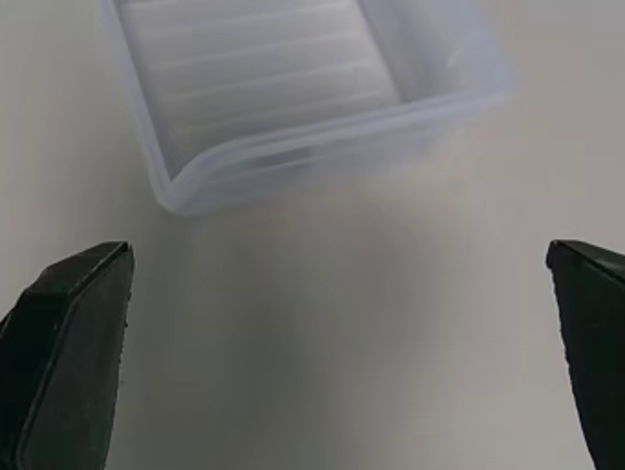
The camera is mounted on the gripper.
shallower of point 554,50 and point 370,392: point 370,392
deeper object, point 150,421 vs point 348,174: point 348,174
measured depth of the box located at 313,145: 20 centimetres
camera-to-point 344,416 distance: 20 centimetres
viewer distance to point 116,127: 22 centimetres
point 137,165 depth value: 22 centimetres
